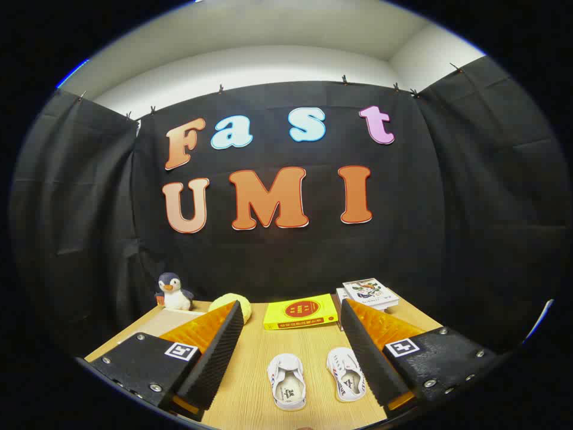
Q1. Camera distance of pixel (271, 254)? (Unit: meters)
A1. 0.867

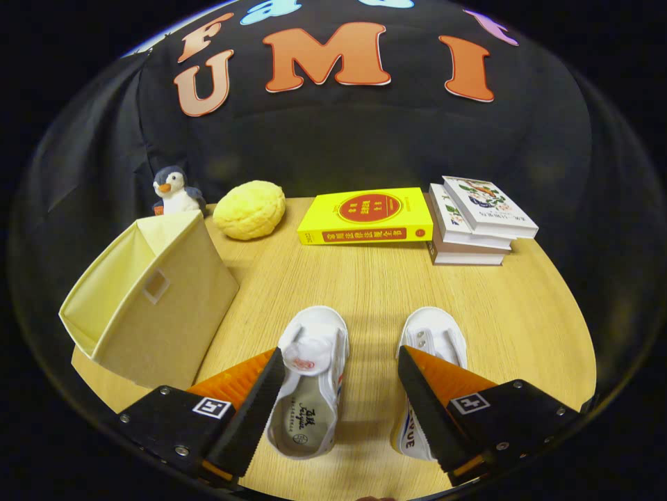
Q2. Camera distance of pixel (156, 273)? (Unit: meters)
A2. 0.190

